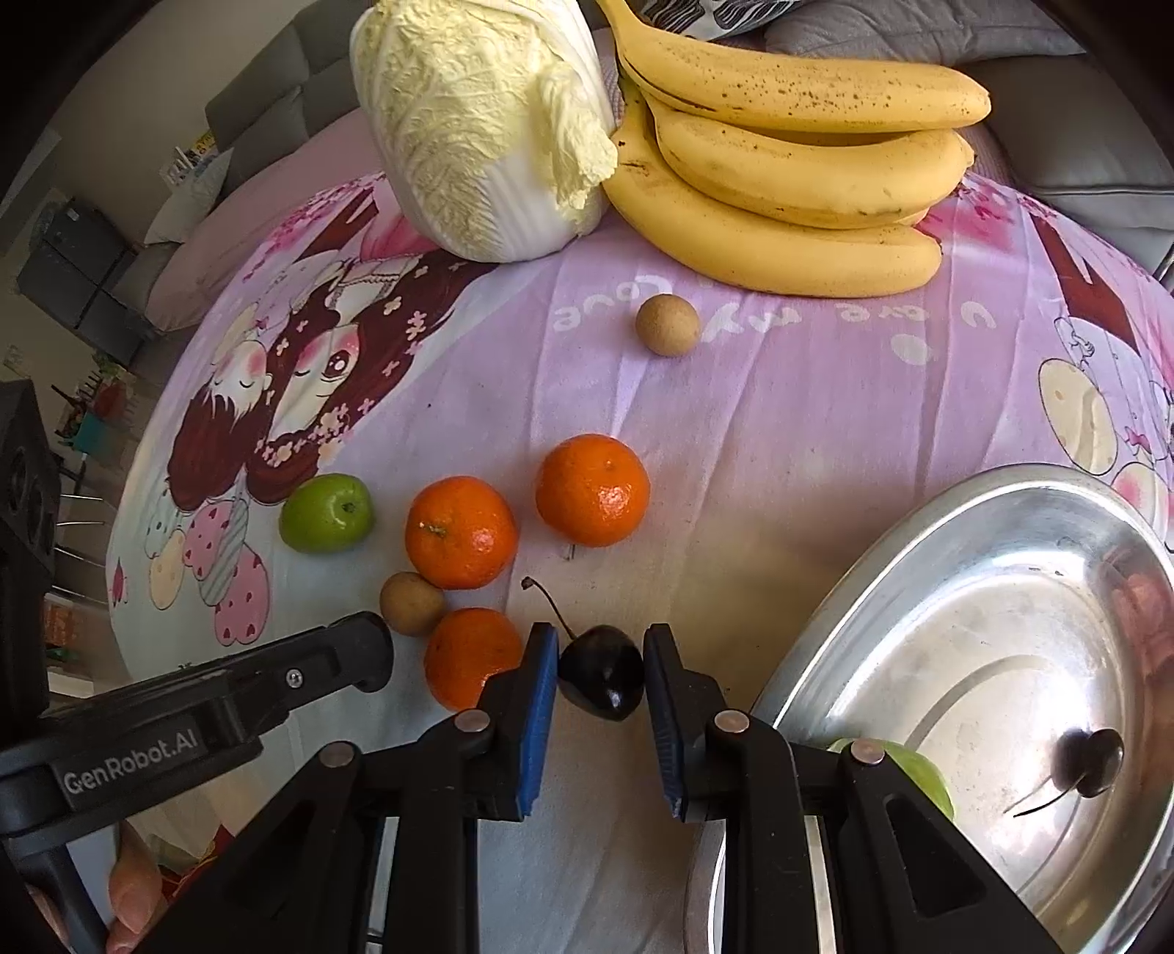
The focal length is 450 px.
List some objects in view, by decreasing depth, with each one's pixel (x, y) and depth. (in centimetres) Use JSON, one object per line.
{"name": "green lime", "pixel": [332, 512], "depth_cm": 16.5}
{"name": "yellow banana bunch", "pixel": [720, 241], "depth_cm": 15.7}
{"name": "brown longan fruit", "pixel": [668, 324], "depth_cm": 15.6}
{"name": "brown longan fruit", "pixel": [409, 604], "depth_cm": 14.8}
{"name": "yellow banana bunch", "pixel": [780, 197], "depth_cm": 13.1}

